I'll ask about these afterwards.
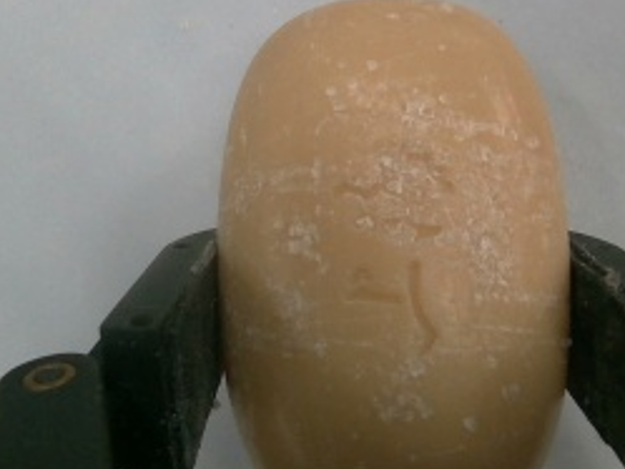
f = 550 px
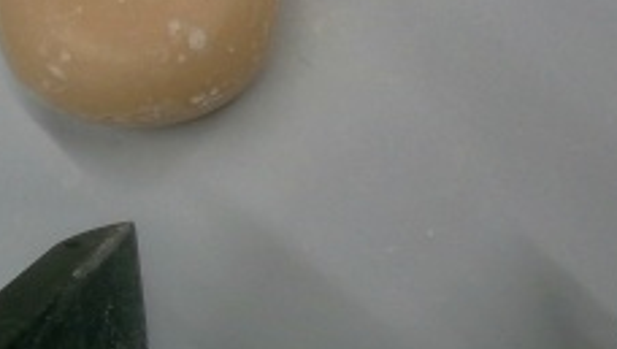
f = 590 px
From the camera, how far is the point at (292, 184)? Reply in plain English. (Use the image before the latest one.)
I'd say 7.6 centimeters.

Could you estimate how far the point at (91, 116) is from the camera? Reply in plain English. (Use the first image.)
12.9 centimeters from the camera.

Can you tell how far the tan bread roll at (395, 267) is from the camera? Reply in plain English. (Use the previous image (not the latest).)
7.2 centimeters or so.

